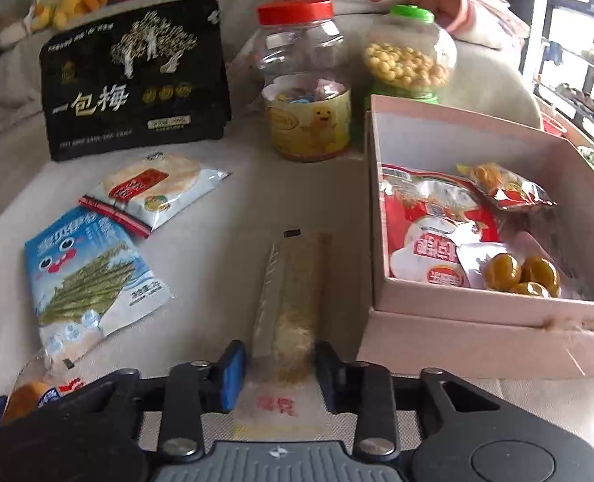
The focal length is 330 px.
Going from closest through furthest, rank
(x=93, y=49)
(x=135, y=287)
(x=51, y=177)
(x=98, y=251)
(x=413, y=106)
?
(x=135, y=287) → (x=98, y=251) → (x=413, y=106) → (x=93, y=49) → (x=51, y=177)

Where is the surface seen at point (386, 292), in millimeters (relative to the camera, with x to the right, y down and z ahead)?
(32, 18, 115)

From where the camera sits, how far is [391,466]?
0.163ft

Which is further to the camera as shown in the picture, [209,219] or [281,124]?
[281,124]

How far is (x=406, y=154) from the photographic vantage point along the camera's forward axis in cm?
27.0

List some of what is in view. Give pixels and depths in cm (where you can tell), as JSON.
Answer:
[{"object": "white rice-cracker packet", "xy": [157, 187], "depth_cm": 24.3}, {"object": "black plum bag", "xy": [135, 79], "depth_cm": 30.5}, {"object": "blue snack pouch", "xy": [88, 276], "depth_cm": 18.5}, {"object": "long clear-wrapped bar", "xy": [293, 290]}, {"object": "pink cardboard box", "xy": [476, 330], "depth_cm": 11.9}]

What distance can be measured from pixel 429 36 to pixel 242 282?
254mm

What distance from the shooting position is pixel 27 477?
0.03 meters

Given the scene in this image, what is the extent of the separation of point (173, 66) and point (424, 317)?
334mm

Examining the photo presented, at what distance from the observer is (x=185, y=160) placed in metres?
0.28

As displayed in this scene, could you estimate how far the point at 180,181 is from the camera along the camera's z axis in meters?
0.25

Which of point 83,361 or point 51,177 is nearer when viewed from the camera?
point 83,361

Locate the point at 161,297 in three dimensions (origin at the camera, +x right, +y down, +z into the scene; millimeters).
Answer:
(-80, 33, 185)

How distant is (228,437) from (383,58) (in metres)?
0.30

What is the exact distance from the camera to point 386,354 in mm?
141

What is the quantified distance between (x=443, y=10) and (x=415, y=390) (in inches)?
14.43

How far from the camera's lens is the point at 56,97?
0.30 meters

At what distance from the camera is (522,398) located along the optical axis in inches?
5.39
